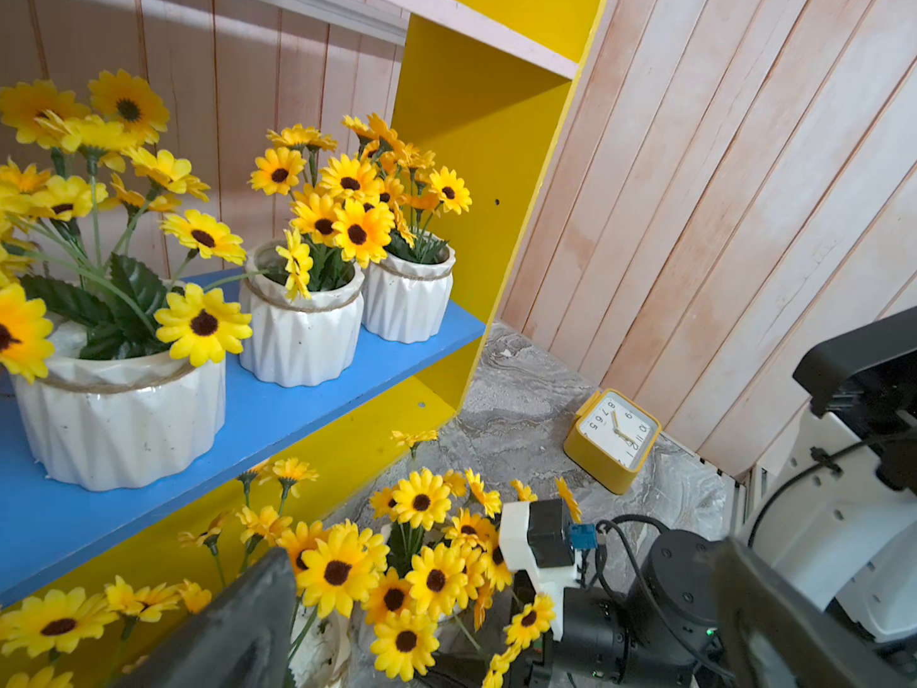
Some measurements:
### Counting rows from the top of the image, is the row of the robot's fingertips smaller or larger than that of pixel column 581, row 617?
Smaller.

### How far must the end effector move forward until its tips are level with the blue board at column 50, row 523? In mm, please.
82mm.

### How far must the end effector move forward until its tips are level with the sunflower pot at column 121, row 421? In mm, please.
103mm.

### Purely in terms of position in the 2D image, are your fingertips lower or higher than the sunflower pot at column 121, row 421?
Lower.

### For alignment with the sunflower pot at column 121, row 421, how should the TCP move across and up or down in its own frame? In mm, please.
Left by 189mm, then down by 49mm.

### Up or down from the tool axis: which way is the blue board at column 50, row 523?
Down.

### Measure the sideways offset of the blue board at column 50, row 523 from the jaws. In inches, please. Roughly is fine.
Left by 9in.

